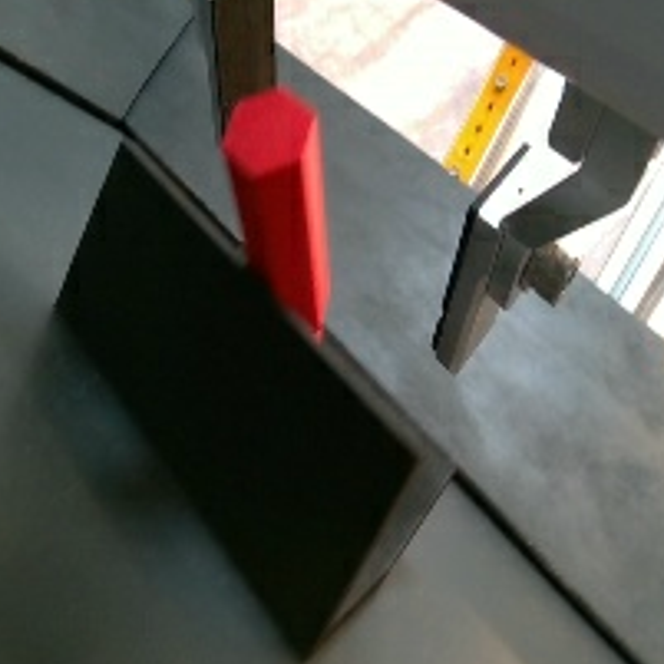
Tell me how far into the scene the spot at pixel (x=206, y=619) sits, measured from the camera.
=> 0.114 m
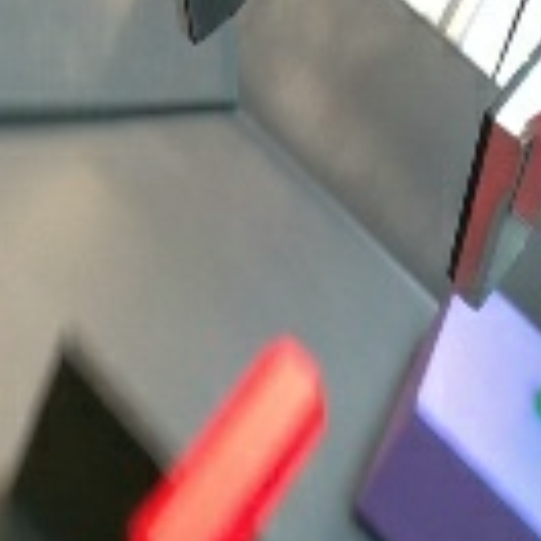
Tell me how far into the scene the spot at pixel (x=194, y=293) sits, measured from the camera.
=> 0.348 m
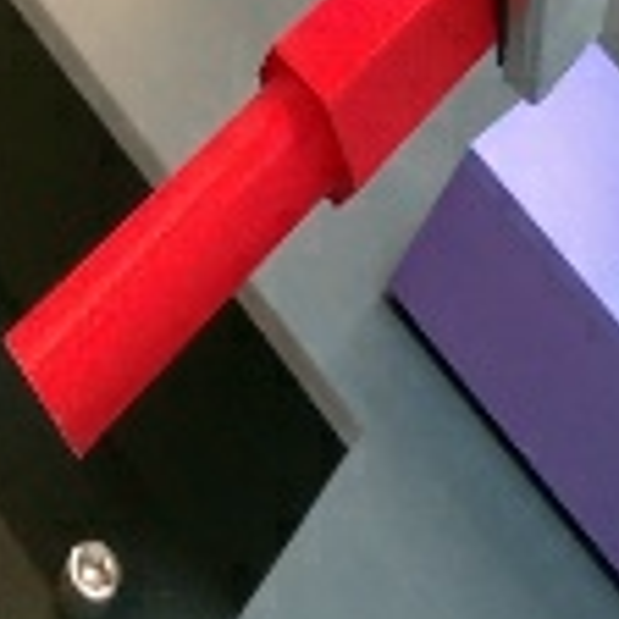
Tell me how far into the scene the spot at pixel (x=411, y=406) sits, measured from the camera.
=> 0.276 m
